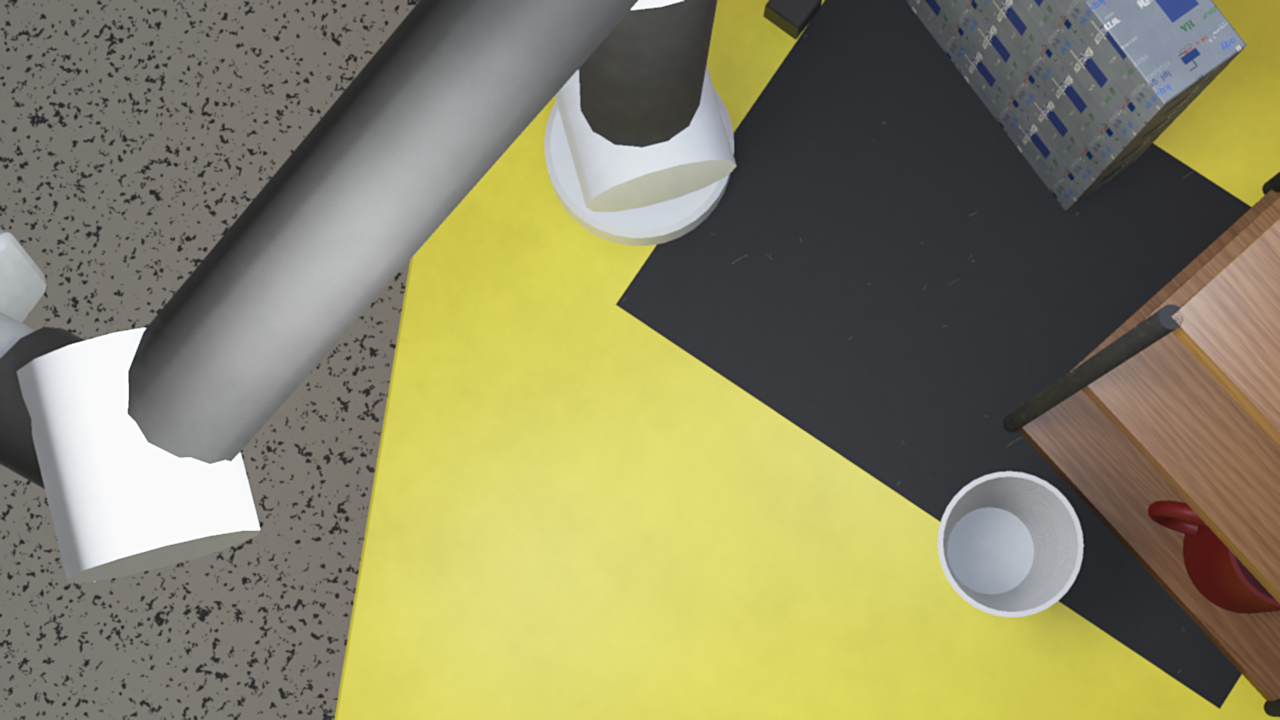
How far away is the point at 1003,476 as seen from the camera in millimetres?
1329

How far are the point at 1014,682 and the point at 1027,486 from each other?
13.7 cm

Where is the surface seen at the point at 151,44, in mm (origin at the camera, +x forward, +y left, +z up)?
(2260, 502, 324)

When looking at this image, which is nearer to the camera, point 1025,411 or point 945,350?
point 1025,411

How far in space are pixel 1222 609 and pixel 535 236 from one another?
0.498 meters

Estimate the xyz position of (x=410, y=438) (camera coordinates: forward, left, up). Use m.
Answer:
(1.415, 0.148, -0.051)

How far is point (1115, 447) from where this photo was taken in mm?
1396

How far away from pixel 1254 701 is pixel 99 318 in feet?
4.188

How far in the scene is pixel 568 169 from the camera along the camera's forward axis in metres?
1.403

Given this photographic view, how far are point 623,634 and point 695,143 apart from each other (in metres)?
0.328

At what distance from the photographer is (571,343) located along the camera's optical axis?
142.3 cm

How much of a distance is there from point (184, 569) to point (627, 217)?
3.123 feet

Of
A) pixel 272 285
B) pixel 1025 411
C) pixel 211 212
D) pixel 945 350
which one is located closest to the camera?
pixel 272 285

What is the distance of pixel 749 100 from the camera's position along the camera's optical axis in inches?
56.91

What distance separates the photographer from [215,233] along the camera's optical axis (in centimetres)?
223.2

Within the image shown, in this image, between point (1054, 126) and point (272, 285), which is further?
point (1054, 126)

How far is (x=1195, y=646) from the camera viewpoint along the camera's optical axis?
1.395m

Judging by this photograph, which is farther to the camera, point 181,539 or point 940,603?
point 940,603

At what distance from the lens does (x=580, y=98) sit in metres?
1.258

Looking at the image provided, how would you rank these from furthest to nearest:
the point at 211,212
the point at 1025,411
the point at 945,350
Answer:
the point at 211,212 → the point at 945,350 → the point at 1025,411

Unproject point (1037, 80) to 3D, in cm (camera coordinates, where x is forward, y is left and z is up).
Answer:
(131.9, -23.8, 16.8)

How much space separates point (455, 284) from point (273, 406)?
42.8 cm

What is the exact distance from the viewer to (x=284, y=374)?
3.253 ft
